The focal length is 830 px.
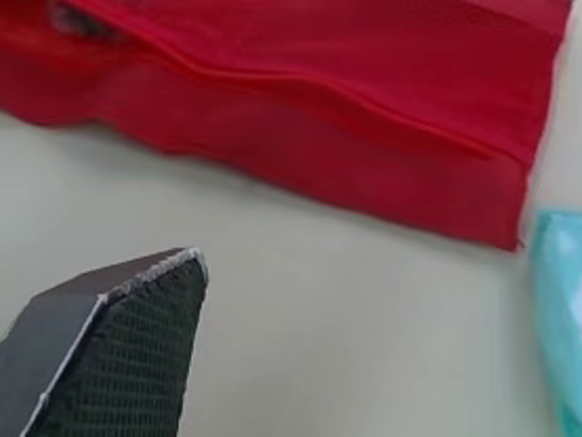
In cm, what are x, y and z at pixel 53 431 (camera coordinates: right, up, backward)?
(-1.8, -1.6, -6.5)

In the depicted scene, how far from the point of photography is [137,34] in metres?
0.352

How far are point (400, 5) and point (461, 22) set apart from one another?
31 millimetres

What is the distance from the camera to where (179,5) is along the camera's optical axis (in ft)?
1.258

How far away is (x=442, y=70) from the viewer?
356 millimetres

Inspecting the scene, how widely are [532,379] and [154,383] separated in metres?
0.192

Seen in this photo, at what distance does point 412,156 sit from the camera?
12.44 inches

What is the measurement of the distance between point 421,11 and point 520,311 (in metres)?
0.178

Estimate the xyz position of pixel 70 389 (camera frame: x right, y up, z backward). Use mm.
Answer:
(-18, -14, -68)

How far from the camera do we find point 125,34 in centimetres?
36.3

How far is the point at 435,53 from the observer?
36.6cm

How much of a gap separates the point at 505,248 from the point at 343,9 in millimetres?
157

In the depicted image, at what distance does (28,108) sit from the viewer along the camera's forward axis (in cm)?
33.9

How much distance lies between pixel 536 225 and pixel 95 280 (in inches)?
9.41

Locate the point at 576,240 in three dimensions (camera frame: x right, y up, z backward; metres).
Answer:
(0.097, -0.007, -0.268)

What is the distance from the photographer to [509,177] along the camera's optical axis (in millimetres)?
310

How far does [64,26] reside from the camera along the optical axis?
1.199ft
